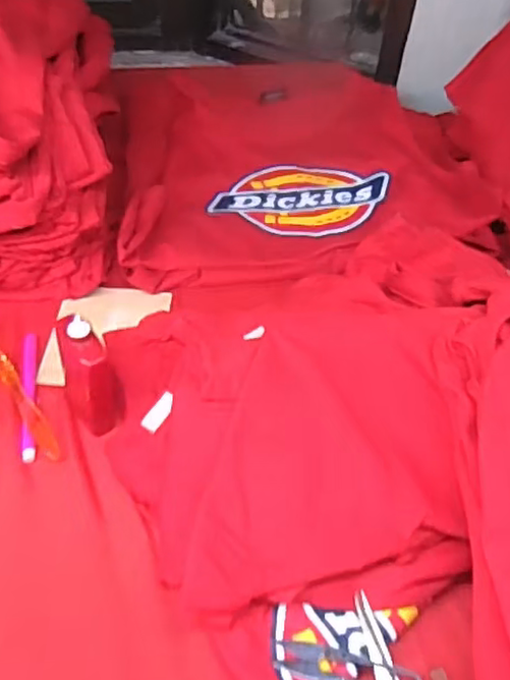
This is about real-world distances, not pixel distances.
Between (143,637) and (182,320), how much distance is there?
25.6 centimetres

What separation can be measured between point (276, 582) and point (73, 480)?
19.4 cm

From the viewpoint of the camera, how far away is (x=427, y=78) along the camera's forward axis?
103.4cm

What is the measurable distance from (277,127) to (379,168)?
151mm

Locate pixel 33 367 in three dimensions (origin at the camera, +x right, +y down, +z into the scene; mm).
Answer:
(-201, 24, 615)

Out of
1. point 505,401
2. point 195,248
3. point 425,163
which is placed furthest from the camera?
point 425,163

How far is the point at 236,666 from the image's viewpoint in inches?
18.51

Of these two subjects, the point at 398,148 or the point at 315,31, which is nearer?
the point at 398,148

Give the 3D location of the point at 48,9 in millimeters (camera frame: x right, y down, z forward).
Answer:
(-217, -348, 684)

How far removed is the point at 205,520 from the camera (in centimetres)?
47.0

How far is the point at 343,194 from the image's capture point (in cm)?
82.1

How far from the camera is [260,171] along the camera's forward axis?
2.726 feet

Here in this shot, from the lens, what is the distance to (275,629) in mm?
473

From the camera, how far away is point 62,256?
2.144 feet

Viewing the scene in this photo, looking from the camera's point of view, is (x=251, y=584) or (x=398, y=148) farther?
(x=398, y=148)

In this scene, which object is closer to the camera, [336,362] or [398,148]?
[336,362]

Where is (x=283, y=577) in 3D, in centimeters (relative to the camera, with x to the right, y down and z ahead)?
(1.9, 15.8, 45.6)

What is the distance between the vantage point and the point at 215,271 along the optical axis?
0.713 m

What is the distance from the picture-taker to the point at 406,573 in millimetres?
495

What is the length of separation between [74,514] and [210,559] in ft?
0.465

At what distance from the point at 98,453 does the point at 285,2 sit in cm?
116.5

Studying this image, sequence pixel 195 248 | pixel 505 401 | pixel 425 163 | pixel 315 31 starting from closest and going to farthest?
pixel 505 401 < pixel 195 248 < pixel 425 163 < pixel 315 31

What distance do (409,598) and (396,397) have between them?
146mm
